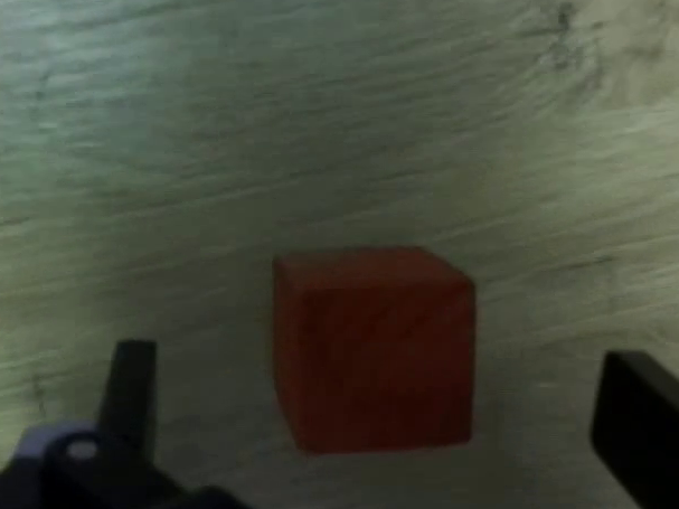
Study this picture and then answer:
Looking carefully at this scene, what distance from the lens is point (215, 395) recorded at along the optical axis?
0.214 metres

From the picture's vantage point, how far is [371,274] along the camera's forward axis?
0.608 ft

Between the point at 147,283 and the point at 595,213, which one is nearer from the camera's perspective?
the point at 147,283

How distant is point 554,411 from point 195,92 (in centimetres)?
13.1

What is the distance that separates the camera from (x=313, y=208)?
0.211 metres

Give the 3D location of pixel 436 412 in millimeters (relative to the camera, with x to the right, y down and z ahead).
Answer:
(21, 34, 182)

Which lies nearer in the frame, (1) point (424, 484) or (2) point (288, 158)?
(2) point (288, 158)

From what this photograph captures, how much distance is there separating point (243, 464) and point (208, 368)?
0.097 feet

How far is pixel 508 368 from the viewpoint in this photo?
0.232 m

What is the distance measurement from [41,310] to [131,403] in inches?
3.35

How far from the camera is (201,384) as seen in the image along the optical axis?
0.212m

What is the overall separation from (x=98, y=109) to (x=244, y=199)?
42 mm

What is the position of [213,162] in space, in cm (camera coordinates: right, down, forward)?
(-3.2, -2.3, 20.4)

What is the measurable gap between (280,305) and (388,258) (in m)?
0.028

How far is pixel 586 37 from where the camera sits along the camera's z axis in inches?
8.66

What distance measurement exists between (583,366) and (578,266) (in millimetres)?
28

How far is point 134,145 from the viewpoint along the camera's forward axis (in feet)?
0.651

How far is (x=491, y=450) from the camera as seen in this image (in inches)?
9.25

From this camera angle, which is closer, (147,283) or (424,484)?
(147,283)

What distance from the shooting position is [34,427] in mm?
203

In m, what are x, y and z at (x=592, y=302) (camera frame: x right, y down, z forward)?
(0.066, 0.013, 0.233)
